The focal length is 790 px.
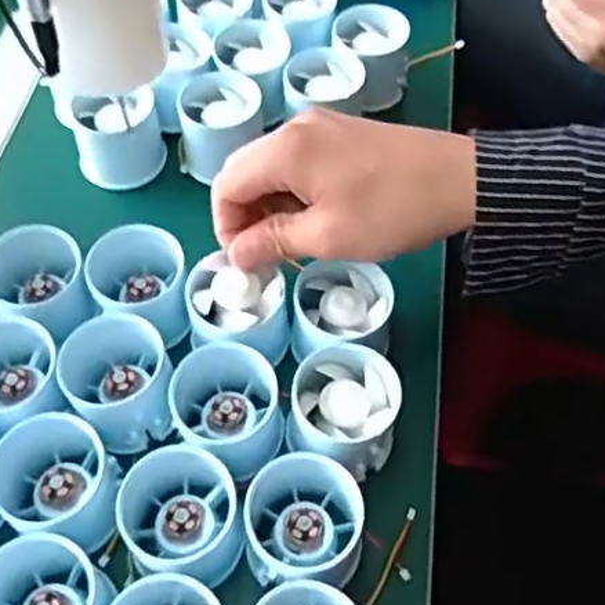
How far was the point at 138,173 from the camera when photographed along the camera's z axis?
0.51m

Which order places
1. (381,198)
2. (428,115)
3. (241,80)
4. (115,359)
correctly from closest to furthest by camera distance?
(381,198) < (115,359) < (241,80) < (428,115)

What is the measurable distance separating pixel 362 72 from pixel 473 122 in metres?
0.29

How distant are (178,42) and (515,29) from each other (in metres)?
0.37

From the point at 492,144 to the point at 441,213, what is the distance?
0.04 meters

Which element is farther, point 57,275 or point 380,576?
point 57,275

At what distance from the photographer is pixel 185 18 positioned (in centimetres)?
52.6

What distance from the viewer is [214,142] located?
0.49 meters

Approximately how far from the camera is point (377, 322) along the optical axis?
41.8 cm

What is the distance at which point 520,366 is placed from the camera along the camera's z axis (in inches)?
32.63

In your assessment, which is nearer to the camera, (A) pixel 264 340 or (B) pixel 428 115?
(A) pixel 264 340

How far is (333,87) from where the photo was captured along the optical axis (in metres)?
0.51

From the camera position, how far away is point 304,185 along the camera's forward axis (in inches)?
14.80

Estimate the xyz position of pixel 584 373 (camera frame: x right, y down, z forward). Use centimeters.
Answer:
(29.2, 7.3, 83.1)

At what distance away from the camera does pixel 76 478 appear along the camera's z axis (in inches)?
15.34

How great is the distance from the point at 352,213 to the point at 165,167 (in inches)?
7.73

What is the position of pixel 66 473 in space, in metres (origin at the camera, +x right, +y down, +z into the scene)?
(-0.112, 0.080, 0.387)

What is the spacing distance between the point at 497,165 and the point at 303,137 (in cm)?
9.1

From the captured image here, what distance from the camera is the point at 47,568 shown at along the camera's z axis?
0.38 m

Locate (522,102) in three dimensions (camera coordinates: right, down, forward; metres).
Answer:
(0.215, -0.195, 0.759)

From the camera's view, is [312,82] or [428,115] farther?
[428,115]

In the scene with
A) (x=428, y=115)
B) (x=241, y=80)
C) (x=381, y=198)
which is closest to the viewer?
(x=381, y=198)

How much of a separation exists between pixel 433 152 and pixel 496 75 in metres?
0.43
